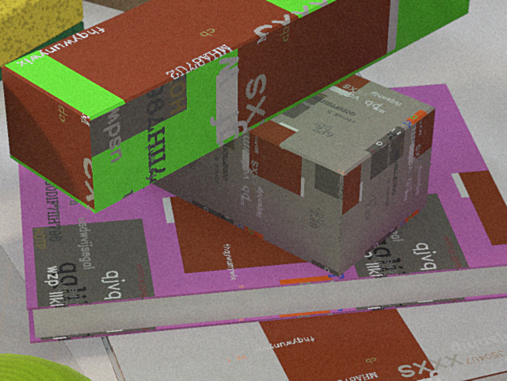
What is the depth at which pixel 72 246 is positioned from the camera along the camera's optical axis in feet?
1.816

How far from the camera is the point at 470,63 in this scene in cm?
71.4

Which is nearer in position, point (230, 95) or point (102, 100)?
point (102, 100)

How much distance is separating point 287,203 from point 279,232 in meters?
0.015

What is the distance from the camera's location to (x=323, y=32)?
1.772 feet

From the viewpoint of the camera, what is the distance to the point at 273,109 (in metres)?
0.538

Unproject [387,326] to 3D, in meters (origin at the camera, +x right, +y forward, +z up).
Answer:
(0.048, 0.544, -0.048)

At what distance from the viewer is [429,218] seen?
0.570 meters

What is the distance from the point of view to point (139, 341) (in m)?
0.536

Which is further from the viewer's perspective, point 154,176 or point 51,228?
point 51,228

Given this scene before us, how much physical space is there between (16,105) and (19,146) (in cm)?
1.6

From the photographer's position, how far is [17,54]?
2.290 ft

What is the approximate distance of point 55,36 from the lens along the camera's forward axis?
71.8 cm

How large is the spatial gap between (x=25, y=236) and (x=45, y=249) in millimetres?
11

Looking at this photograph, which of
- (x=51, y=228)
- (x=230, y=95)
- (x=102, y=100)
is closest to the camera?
(x=102, y=100)

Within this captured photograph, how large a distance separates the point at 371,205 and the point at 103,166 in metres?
0.105

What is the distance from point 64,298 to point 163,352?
3.9 centimetres

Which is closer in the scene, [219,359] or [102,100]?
[102,100]

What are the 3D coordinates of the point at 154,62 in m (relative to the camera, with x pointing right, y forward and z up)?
(-0.032, 0.500, 0.042)

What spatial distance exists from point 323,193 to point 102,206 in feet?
0.260

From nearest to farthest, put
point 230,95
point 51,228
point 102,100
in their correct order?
1. point 102,100
2. point 230,95
3. point 51,228

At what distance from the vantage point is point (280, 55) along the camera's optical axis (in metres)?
0.528

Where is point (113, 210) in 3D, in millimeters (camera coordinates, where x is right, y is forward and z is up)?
(-52, 572, -8)
